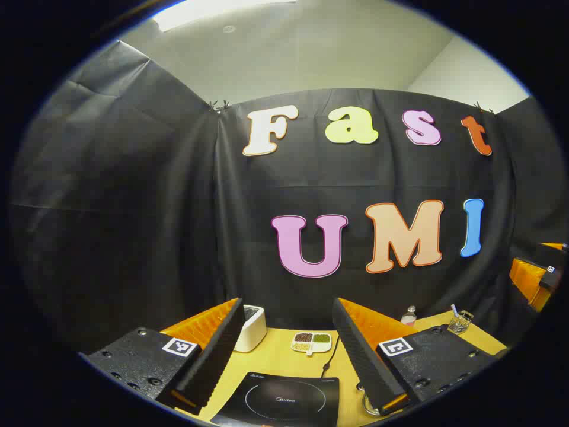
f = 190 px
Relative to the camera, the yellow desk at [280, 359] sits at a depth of 49 cm.
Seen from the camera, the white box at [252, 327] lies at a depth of 58 cm.
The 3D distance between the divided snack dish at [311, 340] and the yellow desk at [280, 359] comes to 17 cm.
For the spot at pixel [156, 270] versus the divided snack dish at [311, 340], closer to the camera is the spot at pixel [156, 270].
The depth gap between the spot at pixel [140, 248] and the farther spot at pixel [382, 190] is 23 cm.
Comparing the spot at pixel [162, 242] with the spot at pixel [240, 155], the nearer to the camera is the spot at pixel [162, 242].
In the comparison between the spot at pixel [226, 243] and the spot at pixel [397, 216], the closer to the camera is the spot at pixel [397, 216].
